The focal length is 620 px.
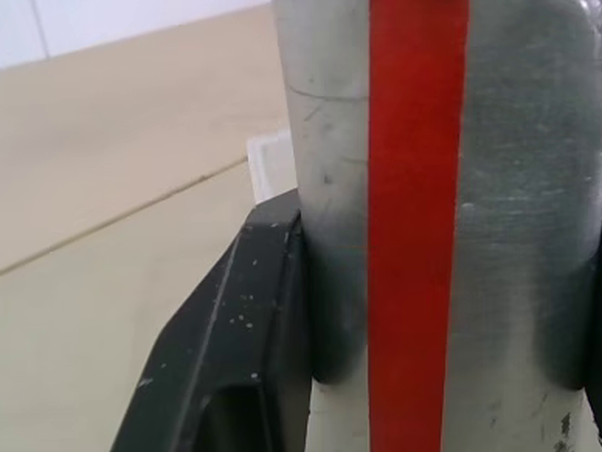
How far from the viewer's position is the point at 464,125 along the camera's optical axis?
6.0 centimetres

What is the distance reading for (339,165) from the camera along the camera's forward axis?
0.068 meters

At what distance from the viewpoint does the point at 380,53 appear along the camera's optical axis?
5.9 centimetres

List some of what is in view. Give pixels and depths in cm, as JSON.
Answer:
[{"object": "silvery-grey red-striped jar", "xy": [453, 187], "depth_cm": 6.3}]

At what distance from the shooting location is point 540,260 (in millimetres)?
68

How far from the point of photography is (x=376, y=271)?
0.222ft

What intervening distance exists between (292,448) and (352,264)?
2.1 centimetres

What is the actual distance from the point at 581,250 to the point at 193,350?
1.80 inches

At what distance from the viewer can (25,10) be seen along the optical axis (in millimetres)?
688

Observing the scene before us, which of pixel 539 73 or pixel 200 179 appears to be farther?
pixel 200 179

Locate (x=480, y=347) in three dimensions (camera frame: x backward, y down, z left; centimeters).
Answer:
(-7.2, 1.4, -2.1)

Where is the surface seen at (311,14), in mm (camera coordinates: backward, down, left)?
(-64, -22, -1)

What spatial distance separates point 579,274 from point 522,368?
1.4 centimetres

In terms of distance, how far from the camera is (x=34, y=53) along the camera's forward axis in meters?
0.708

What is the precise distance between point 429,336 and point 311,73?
0.107 ft

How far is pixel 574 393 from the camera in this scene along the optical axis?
0.083 metres

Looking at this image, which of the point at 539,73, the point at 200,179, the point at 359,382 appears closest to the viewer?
the point at 539,73
